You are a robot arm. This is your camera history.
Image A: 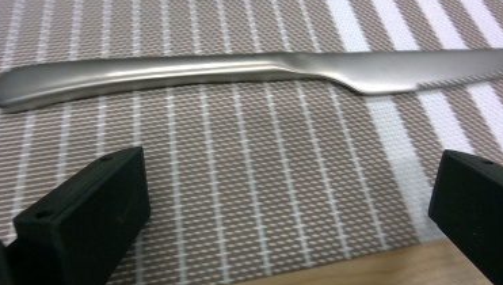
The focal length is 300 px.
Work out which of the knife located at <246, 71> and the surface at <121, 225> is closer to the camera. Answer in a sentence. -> The surface at <121, 225> is closest.
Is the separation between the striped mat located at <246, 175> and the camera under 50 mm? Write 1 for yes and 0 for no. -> 0
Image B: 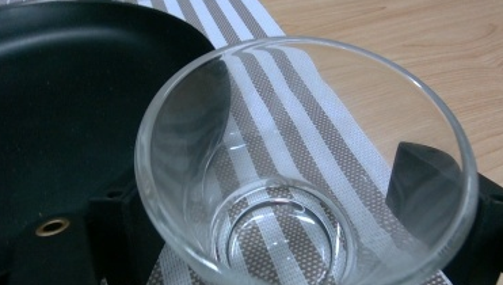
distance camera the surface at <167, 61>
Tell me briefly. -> Somewhere near 195 mm.
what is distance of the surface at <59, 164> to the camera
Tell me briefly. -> 150 mm, roughly.
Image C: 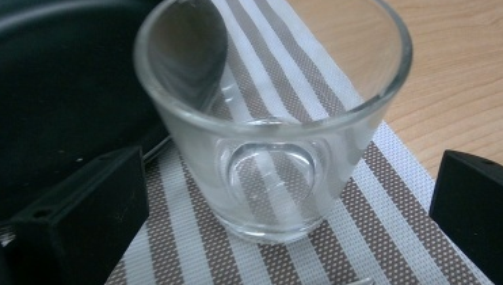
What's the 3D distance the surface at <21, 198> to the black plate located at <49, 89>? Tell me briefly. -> Approximately 91 mm.
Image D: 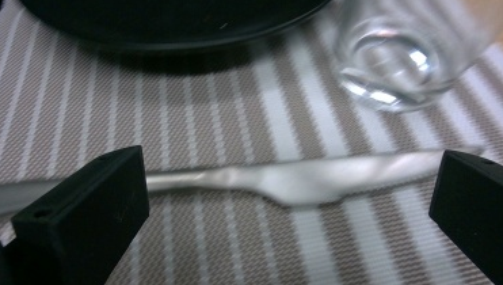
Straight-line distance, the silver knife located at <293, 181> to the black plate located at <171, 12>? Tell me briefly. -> Close to 126 mm.
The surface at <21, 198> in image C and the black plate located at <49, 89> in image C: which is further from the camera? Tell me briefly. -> The black plate located at <49, 89> in image C.
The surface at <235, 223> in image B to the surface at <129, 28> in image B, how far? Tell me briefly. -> Just about 161 mm.
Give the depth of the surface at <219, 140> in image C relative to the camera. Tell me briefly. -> Somewhere near 64 mm.
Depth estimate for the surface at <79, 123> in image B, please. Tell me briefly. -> Depth: 167 mm.
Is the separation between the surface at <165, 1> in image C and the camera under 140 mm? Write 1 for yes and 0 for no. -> 1
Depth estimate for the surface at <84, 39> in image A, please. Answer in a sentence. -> The depth is 128 mm.
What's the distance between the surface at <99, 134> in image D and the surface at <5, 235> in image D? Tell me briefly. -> About 54 mm apart.
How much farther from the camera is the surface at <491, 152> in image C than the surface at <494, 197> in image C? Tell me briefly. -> Close to 88 mm.
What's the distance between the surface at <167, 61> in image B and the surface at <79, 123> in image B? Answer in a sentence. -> I'd say 65 mm.
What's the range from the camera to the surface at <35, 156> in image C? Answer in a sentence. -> The depth is 154 mm.
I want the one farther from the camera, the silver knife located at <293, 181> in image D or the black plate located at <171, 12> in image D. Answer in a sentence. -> The black plate is further.
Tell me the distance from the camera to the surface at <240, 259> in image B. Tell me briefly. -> Approximately 109 mm.
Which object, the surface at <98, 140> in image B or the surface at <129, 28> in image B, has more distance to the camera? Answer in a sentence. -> The surface at <129, 28> in image B is deeper.
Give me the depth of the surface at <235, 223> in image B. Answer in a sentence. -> The surface at <235, 223> in image B sits about 123 mm away.
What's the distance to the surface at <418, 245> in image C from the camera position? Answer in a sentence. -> I'd estimate 126 mm.
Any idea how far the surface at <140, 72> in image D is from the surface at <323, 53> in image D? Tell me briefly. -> ~105 mm
